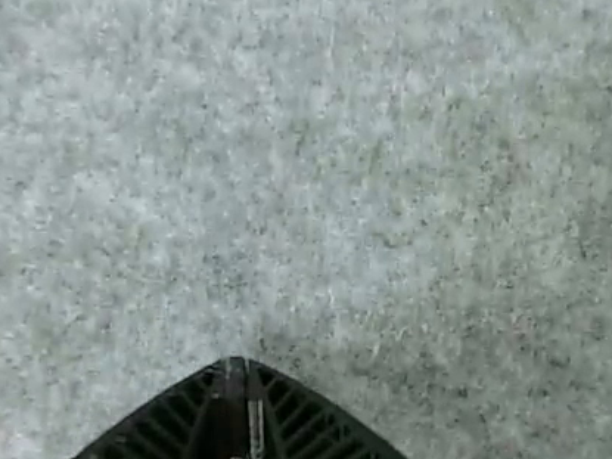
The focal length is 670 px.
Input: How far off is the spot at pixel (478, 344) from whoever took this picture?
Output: about 134 mm
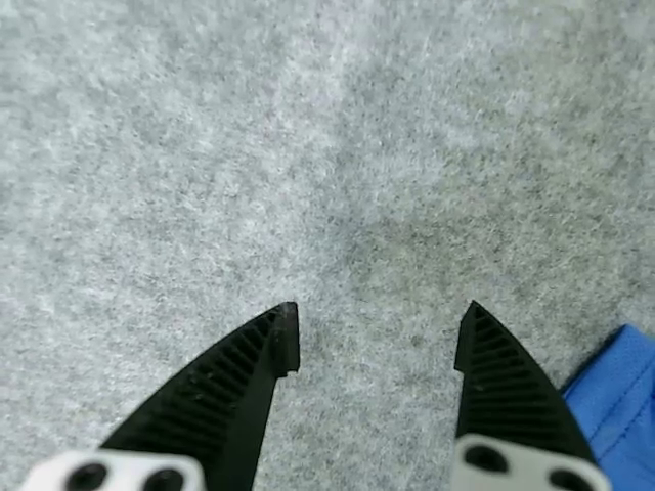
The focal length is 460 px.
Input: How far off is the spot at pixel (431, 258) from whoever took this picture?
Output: about 149 mm
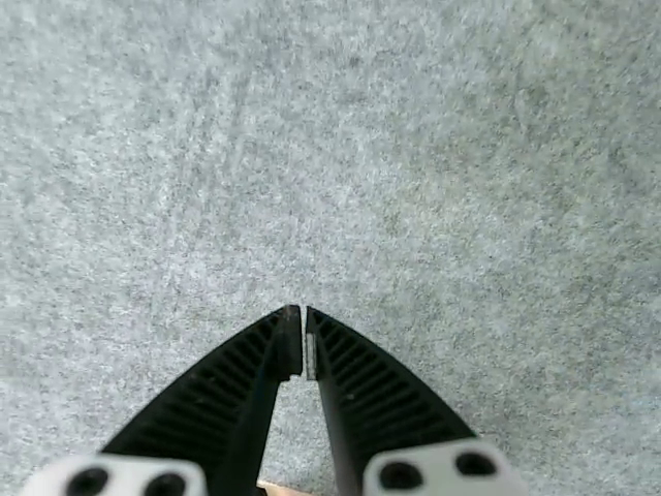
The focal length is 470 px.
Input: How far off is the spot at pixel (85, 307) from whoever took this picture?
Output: about 228 mm
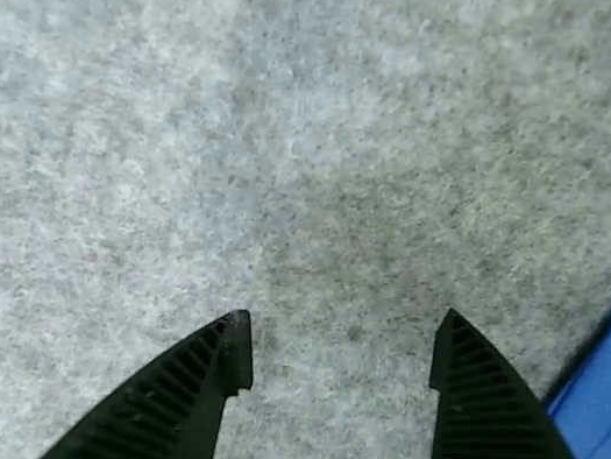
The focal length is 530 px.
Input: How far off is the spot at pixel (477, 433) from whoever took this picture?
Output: about 87 mm
